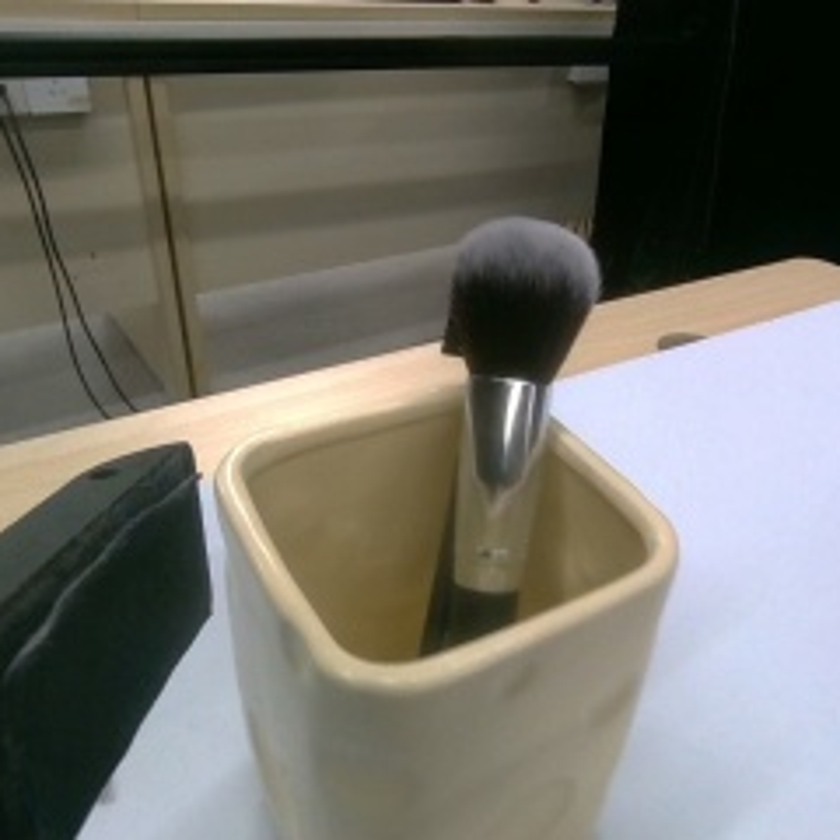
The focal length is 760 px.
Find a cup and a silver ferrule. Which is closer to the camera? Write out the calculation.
Cup: pixel (453, 743), depth: about 13.4 cm
Silver ferrule: pixel (505, 428), depth: about 17.4 cm
Compare the depths: 13.4 < 17.4
Answer: cup
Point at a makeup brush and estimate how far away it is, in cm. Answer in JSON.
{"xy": [526, 288], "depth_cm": 17.0}
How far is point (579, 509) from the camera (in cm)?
18.3
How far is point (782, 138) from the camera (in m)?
1.29
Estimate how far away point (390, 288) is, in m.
1.72
